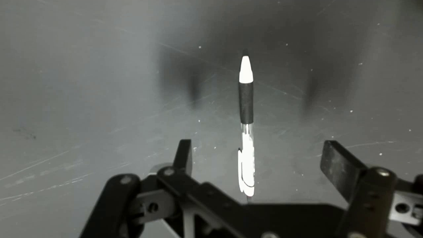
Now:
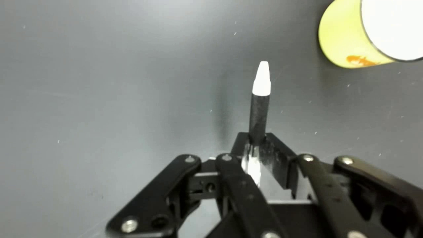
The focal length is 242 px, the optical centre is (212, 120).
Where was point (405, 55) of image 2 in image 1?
out of view
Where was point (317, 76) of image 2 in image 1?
[390, 21]
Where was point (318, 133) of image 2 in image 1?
[354, 112]
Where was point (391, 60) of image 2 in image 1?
out of view
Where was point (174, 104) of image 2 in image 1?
[141, 24]
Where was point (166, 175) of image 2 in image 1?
on the gripper
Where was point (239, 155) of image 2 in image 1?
on the gripper
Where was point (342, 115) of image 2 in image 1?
[400, 94]
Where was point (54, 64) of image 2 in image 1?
out of view
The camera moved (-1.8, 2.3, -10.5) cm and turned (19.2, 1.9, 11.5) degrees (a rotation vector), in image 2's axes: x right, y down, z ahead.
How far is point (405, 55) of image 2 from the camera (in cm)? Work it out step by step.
Same point in image 1: out of view, so can't triangulate
Depth by eye ≈ 22.0 cm
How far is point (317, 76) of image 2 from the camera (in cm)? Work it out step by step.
Same point in image 1: (390, 21)
Lens distortion: small
Corrected for the turn = (390, 21) rotated by (-19.2, -1.9, -11.5) degrees = (350, 79)
Disparity in x = 350 − 317 = 33 px
Pixels from centre = 350 − 212 = 138 px
Depth = (focal length × move right − pixels from centre × move ahead) / disparity = (242 × (-1.8) − 138 × (-10.5)) / 33 = (-435.6 − (-1449)) / 33 = 1013.4 / 33 = 30.7 cm
